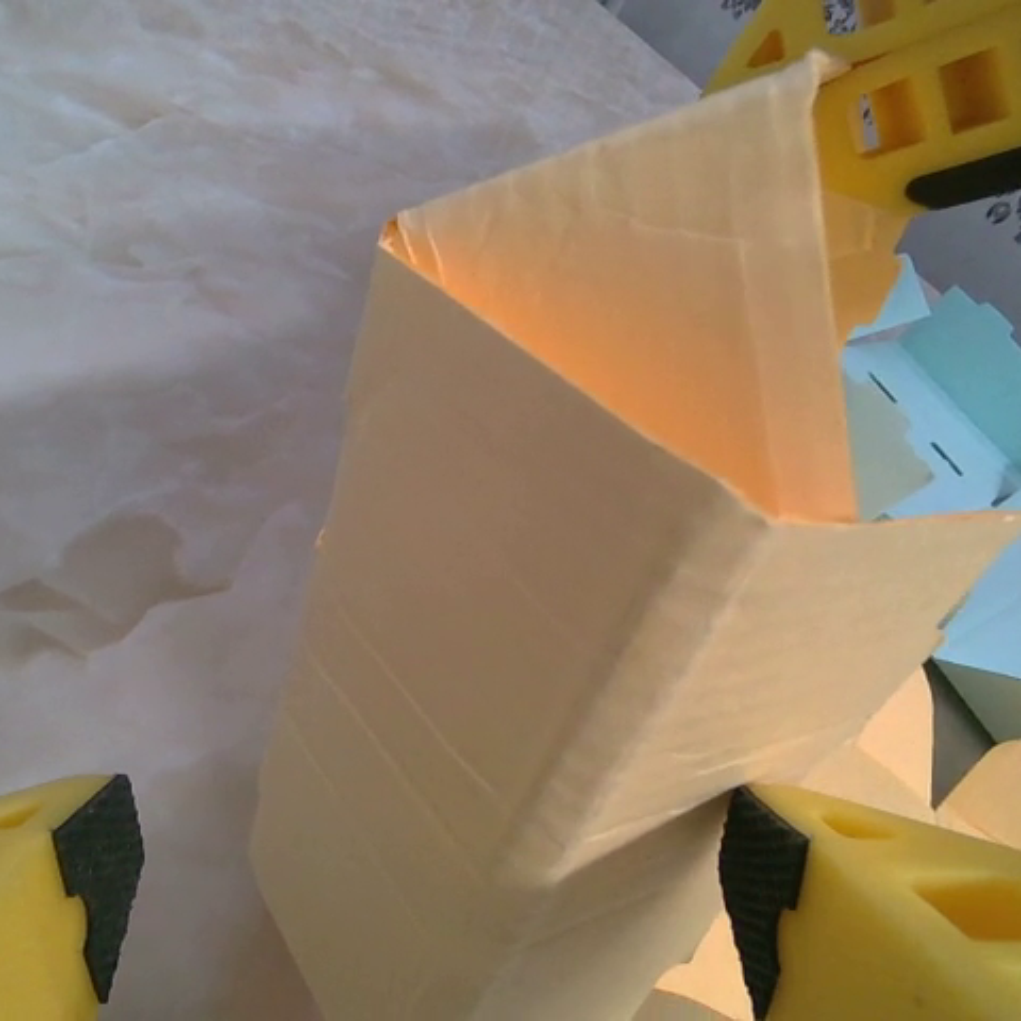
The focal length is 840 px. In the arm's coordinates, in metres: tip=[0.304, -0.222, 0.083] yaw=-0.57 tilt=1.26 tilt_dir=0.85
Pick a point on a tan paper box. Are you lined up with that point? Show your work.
Tan paper box: at (605, 605)
Where the gripper would land if it went straight down: (431, 822)
Error right in the picture: about -0.003 m
Error up in the picture: about 0.001 m
Picture right, in the arm's axes = (cos(yaw), sin(yaw)) = (cos(-0.57), sin(-0.57)) = (0.842, -0.540)
Picture up, in the arm's axes = (-sin(yaw), cos(yaw)) = (0.540, 0.842)
Move = error right * picture right + error up * picture up = -0.003 * (0.842, -0.540) + 0.001 * (0.540, 0.842) = (-0.002, 0.002) m
Target = tip + move = (0.304, -0.222) + (-0.002, 0.002) = (0.302, -0.220) m
Length of the move = sqrt((-0.002)^2 + 0.002^2) = 0.003 m
Lined up (within 0.02 m)? 0.003 < 0.02, so yes
